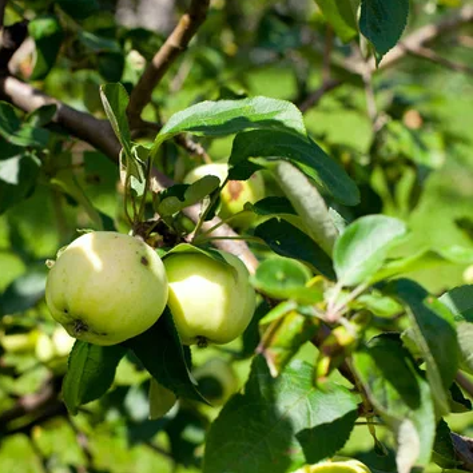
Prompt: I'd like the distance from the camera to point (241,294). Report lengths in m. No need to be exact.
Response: Approx. 0.72 m.

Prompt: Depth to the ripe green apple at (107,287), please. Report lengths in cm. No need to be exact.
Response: Approx. 67 cm.

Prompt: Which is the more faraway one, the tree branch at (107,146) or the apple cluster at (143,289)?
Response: The tree branch.

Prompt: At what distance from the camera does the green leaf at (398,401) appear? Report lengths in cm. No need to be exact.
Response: Approx. 62 cm.

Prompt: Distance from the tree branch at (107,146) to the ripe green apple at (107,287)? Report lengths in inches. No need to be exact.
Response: Approx. 7 in.

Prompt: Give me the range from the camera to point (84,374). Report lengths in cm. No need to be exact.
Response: Approx. 74 cm.

